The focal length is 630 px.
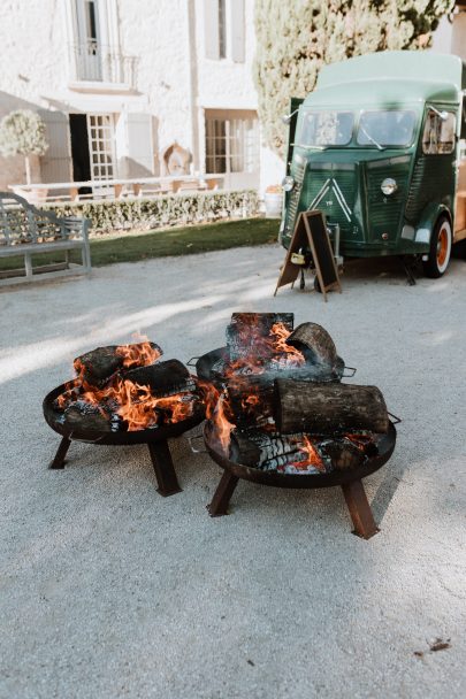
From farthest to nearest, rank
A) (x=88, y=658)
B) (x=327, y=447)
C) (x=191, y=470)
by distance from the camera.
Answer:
1. (x=191, y=470)
2. (x=327, y=447)
3. (x=88, y=658)

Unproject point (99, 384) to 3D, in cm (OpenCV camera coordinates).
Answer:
(-80, 21, 377)

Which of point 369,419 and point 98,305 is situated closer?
point 369,419

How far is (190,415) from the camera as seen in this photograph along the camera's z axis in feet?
11.4

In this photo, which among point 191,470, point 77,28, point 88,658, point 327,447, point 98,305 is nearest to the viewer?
point 88,658

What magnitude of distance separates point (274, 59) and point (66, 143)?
18.0ft

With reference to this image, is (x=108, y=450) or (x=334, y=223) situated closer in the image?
(x=108, y=450)

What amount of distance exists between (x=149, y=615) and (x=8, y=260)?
853cm

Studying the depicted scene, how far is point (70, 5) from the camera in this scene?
15109 mm

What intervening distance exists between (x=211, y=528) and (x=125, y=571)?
19.8 inches

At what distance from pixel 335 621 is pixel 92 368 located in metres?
2.02

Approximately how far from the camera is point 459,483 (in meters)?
3.59

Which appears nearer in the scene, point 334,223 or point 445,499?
point 445,499

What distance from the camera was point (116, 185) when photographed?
14.8 metres

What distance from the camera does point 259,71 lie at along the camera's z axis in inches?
583

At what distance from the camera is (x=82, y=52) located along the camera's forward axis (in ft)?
51.3

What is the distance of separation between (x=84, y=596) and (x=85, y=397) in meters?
1.28

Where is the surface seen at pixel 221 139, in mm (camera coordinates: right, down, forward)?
(-343, -6252, 18781)

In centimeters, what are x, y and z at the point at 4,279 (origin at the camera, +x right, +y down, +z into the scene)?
(-300, -91, 827)

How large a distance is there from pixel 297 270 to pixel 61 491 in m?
5.04

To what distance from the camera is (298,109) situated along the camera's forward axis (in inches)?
348

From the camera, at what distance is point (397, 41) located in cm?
1281

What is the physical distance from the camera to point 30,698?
2199 mm
